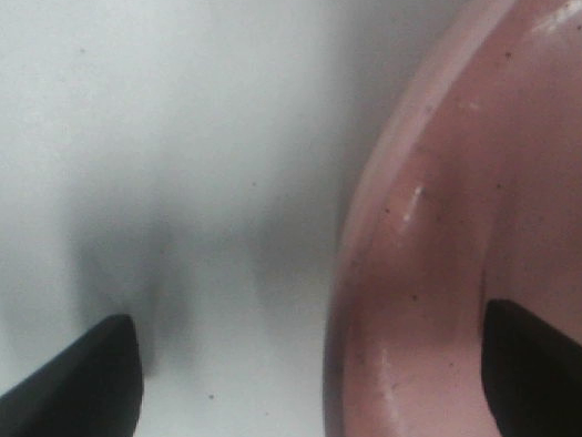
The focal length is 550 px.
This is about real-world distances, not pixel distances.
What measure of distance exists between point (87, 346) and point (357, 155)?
0.192 ft

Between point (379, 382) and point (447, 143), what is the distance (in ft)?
0.176

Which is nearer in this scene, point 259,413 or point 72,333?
point 72,333

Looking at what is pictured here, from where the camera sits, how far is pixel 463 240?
0.367 feet

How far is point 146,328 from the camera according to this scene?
113 millimetres

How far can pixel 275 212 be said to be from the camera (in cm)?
10.6

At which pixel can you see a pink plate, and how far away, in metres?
[446,291], 0.116 metres

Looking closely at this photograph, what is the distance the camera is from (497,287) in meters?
0.118

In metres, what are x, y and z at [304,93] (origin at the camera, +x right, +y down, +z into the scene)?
(0.002, -0.022, 0.099)

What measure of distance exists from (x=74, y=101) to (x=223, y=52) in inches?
1.05

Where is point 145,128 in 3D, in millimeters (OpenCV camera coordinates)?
(-26, -16, 98)

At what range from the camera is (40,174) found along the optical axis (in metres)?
0.099

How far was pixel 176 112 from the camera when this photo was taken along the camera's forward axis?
0.098 metres

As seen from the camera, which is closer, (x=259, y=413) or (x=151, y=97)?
(x=151, y=97)

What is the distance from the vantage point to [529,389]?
3.86 inches

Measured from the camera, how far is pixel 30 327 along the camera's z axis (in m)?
0.109
